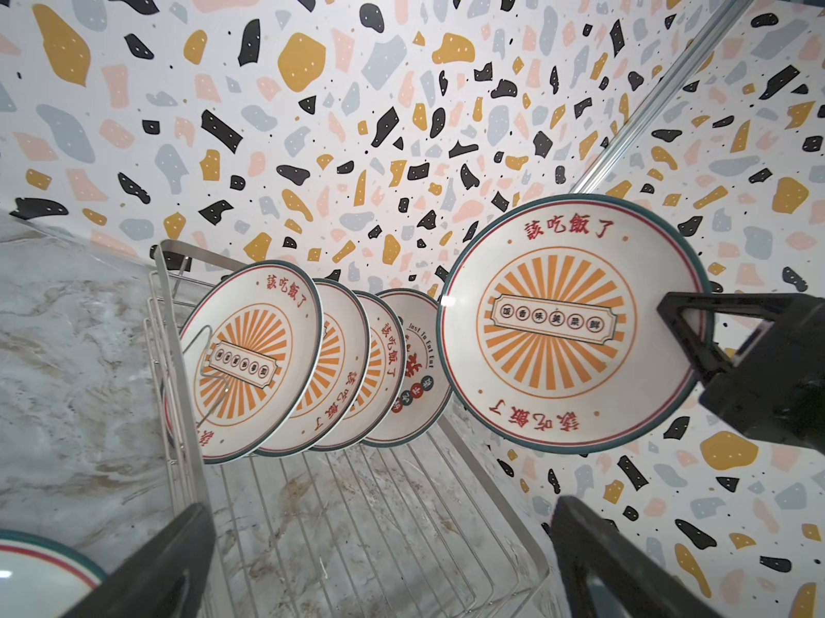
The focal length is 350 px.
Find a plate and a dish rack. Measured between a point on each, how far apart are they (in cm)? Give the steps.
Plate: at (568, 367), depth ~ 28.4 cm
Dish rack: at (362, 531), depth ~ 38.0 cm
Difference across the image ~ 24.9 cm
Depth difference = 38.0 - 28.4 = 9.6 cm
Distance = sqrt(difference across the image**2 + depth difference**2) = sqrt(24.9**2 + 9.6**2) = 26.7 cm
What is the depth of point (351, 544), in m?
0.359
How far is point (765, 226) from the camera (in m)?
0.606
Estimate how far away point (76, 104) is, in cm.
39.8
